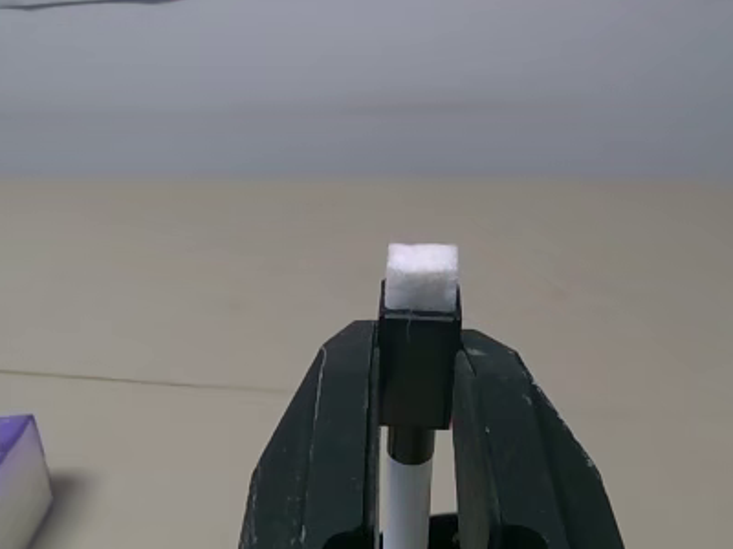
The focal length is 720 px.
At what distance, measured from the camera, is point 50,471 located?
1.460 ft

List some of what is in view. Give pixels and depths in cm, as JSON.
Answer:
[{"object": "pen", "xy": [402, 500], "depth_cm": 13.9}]

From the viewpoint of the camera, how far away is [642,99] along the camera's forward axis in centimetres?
128.5

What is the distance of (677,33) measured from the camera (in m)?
1.238

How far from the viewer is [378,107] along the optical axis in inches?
53.95

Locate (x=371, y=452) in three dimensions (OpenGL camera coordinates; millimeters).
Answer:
(1, -23, -91)

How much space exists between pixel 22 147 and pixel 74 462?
128.6 centimetres

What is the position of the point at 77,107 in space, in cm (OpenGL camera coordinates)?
(-60.0, 34.8, -148.2)

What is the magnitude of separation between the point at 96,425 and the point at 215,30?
3.465 feet

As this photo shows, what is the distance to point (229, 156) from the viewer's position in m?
1.460

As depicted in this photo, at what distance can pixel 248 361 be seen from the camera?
57.4 centimetres

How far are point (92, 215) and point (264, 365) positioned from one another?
538 millimetres

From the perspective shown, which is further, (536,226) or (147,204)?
(147,204)

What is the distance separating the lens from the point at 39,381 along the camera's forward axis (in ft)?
1.817

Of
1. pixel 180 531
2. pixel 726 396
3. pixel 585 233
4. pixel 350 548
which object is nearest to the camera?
pixel 350 548

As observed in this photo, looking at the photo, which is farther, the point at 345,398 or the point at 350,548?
the point at 345,398

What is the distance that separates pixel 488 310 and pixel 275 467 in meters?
0.578

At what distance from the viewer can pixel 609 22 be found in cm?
125.0
